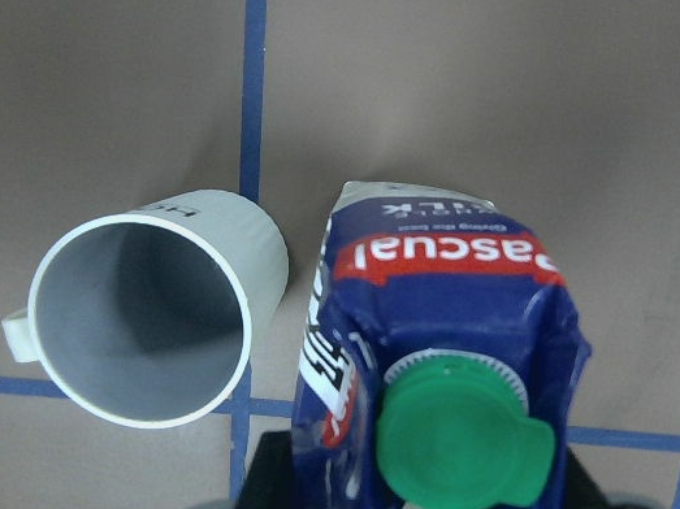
Q: Could you estimate how far the green cap is from the camera, in mm? A rough figure will do. (Use "n/a" if it's out of view.)
A: Approximately 116 millimetres.
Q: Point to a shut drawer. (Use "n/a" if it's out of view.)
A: n/a
